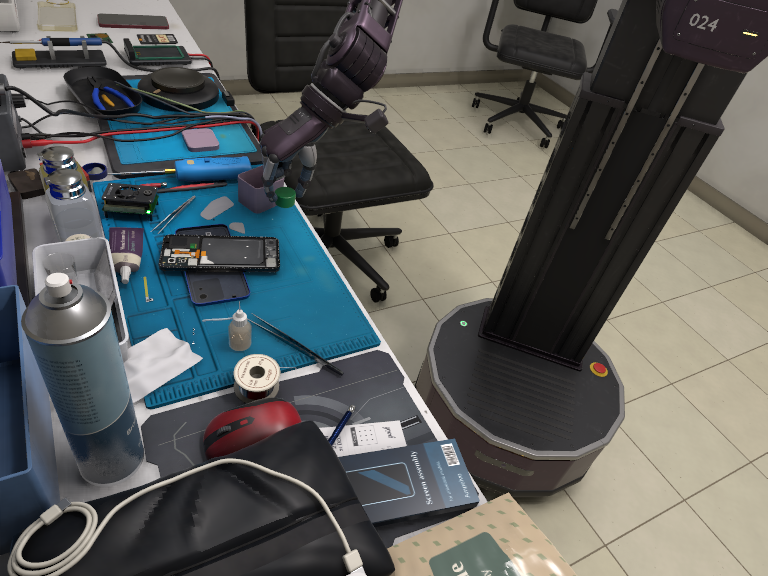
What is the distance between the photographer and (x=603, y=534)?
1390mm

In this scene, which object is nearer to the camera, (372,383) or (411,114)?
(372,383)

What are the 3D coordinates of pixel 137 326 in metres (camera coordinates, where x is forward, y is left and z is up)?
(0.675, 0.300, -0.047)

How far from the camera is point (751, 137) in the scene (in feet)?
8.433

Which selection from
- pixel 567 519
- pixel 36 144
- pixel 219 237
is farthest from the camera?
pixel 567 519

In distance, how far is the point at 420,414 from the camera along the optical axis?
0.650 metres

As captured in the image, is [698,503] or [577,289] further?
[698,503]

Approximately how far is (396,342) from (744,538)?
1.068 m

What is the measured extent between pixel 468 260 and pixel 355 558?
1741mm

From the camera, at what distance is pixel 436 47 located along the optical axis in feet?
10.509

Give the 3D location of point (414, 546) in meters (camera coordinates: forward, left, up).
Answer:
(0.509, -0.028, -0.238)

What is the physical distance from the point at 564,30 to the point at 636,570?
10.125 ft

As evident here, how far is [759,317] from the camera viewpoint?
2168 mm

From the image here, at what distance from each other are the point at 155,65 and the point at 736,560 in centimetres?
183.4

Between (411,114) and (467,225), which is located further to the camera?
(411,114)

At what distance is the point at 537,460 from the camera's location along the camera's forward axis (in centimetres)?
125.4

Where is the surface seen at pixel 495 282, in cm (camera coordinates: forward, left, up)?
(206.0, -41.5, 2.0)

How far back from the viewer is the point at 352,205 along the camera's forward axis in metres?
1.562

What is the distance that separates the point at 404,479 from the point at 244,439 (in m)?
0.167

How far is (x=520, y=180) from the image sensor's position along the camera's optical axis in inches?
104.97

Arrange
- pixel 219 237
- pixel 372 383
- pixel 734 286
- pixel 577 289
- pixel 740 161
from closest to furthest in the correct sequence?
pixel 372 383 < pixel 219 237 < pixel 577 289 < pixel 734 286 < pixel 740 161

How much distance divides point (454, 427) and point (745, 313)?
153.2 cm

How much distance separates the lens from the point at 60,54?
3.809ft
